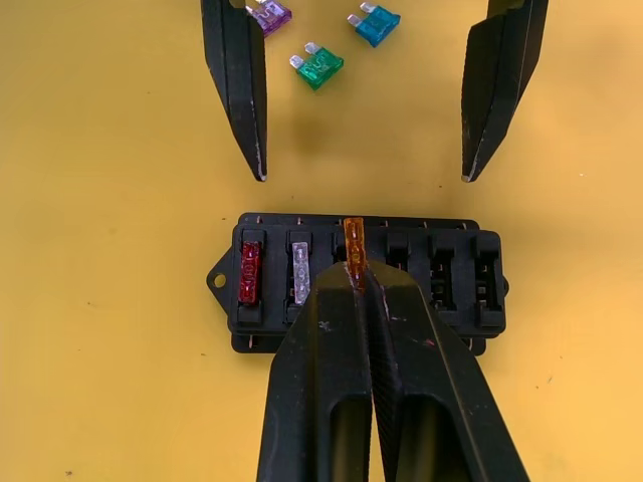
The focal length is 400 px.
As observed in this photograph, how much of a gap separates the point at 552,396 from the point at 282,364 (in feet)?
0.415

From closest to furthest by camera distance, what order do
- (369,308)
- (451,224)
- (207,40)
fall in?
(369,308) → (207,40) → (451,224)

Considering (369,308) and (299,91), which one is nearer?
(369,308)

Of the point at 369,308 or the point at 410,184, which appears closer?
the point at 369,308

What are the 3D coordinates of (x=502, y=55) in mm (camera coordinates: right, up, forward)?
(54, 56, 117)

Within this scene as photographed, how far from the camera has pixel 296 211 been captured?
154mm

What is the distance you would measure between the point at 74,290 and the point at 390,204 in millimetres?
122

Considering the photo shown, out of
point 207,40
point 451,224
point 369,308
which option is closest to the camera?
point 369,308

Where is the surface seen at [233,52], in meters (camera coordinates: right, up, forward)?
(-0.027, 0.055, 0.114)

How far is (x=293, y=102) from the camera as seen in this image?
16.5 cm

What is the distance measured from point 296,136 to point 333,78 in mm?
32

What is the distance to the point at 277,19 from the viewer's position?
16.9cm

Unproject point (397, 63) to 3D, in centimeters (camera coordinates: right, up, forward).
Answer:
(3.3, 7.9, 17.4)

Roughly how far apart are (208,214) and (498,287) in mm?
107

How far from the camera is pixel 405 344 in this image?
6.3 centimetres

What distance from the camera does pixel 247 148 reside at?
0.127 meters

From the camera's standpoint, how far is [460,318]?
0.124m

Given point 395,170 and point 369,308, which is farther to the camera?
point 395,170

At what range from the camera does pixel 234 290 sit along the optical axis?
121 mm

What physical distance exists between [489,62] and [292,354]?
111 millimetres

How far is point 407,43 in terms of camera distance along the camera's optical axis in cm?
17.7

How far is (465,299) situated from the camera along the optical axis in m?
0.126
